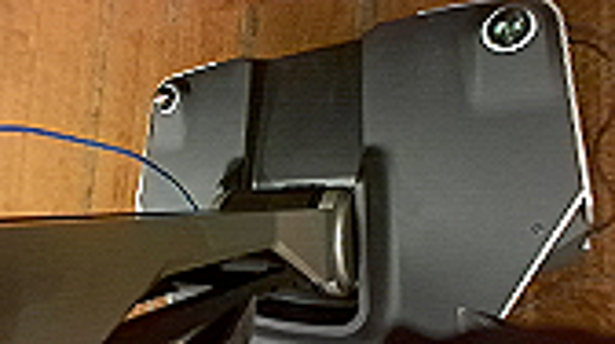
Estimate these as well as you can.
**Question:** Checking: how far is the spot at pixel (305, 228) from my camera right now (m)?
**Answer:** 0.305 meters

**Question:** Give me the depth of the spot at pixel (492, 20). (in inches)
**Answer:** 15.2 inches

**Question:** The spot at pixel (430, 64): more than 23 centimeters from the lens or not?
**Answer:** yes

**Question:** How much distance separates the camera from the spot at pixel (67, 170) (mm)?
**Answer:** 1193 millimeters

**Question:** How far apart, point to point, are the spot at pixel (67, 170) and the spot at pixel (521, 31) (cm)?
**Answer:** 138.3 centimeters

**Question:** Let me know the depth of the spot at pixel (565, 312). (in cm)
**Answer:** 56.9 centimeters

